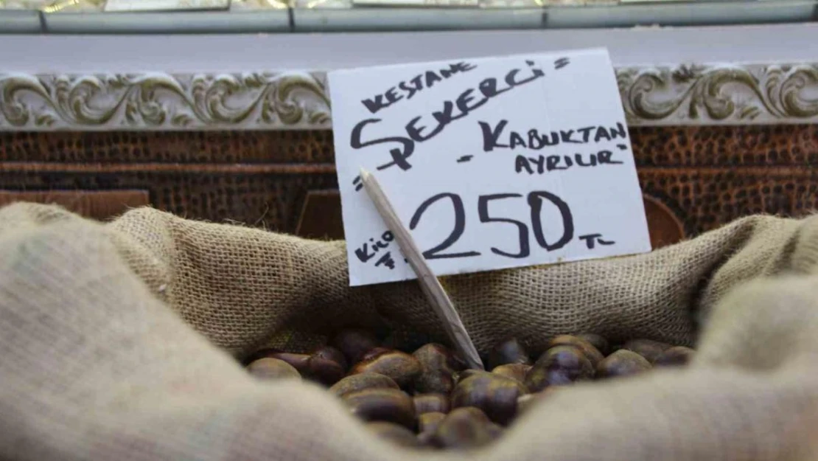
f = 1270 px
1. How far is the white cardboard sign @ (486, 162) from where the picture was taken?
About 27.7 in.
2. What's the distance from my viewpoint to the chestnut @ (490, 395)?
About 21.7 in.
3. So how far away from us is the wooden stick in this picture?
About 26.5 in.
